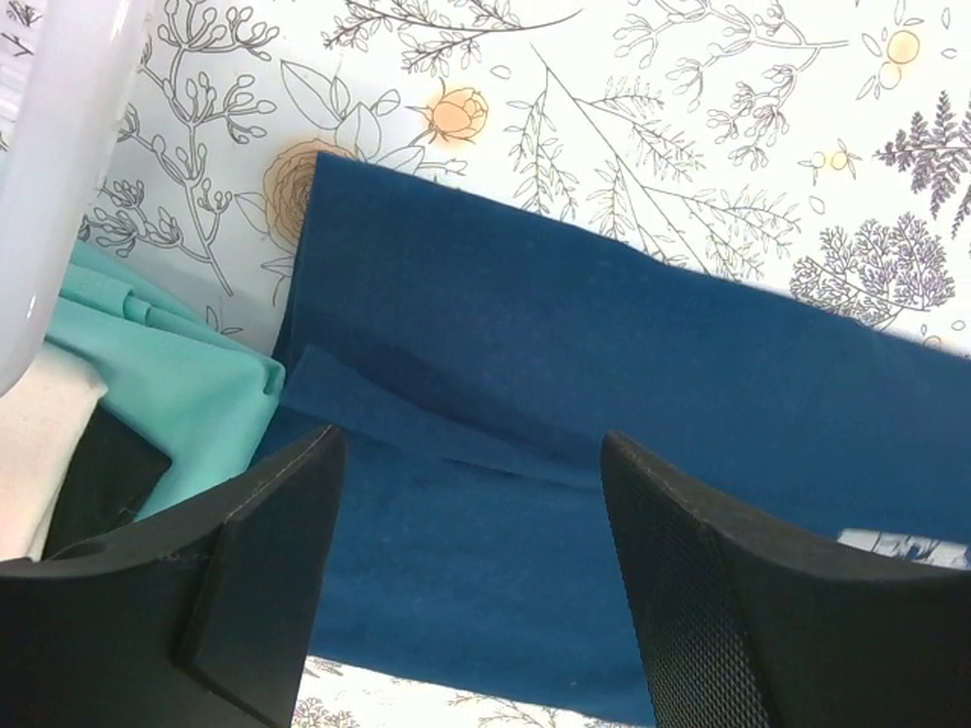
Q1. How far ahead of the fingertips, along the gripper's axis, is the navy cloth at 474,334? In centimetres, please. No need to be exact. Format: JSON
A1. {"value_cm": 7}

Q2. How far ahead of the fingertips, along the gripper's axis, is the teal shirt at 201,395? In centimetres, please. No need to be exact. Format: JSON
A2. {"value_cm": 4}

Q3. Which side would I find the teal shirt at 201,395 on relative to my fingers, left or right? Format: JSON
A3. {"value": "left"}

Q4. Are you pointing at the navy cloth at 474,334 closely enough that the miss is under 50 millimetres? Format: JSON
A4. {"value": true}

